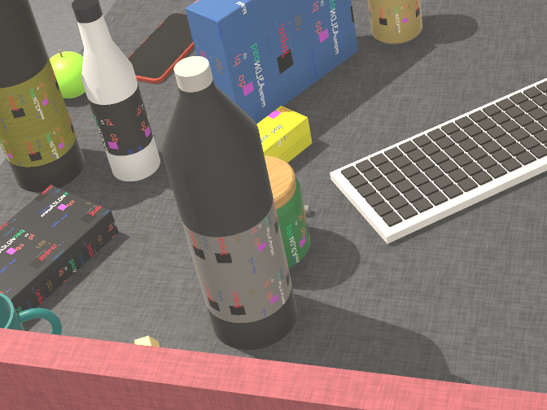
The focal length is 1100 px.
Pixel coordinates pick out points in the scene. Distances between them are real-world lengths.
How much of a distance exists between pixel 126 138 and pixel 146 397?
804 millimetres

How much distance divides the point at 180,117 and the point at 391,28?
0.565 metres

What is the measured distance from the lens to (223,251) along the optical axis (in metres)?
1.005

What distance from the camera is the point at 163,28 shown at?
5.119ft

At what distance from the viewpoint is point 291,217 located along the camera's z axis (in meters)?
1.128

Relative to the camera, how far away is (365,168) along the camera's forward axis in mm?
1247

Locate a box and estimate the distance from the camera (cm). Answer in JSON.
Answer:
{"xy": [271, 46], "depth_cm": 133.1}

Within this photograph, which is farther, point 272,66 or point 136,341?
point 272,66

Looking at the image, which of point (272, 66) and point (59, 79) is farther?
point (59, 79)

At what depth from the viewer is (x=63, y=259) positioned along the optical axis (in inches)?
47.15

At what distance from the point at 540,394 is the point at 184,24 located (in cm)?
117.7

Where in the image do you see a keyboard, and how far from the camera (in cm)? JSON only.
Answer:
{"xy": [501, 143], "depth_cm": 124.2}

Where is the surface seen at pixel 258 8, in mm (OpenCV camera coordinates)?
(-18, -230, 1290)

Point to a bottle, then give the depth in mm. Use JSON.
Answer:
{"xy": [115, 98], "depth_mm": 1246}

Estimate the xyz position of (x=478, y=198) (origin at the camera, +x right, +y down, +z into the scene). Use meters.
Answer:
(0.222, -0.008, 1.194)

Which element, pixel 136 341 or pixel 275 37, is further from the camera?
pixel 275 37

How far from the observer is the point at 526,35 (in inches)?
55.96

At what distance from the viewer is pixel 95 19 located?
119.7cm

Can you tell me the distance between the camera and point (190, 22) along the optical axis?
129.6 centimetres

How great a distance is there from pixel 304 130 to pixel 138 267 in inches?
10.21
